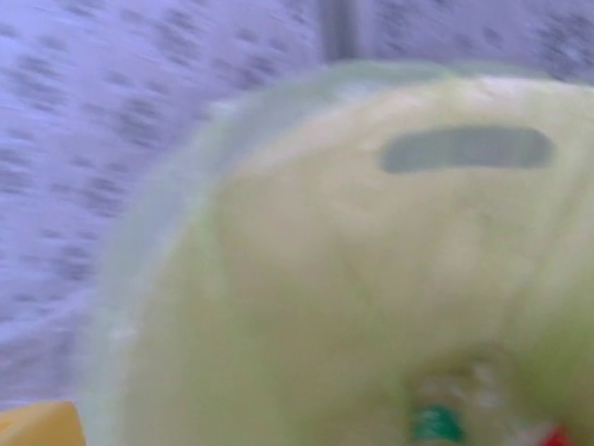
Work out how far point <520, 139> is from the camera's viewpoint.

10.6 inches.

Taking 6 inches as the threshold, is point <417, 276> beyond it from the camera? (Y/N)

Y.

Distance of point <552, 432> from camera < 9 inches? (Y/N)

N.

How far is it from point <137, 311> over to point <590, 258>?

9.4 inches.

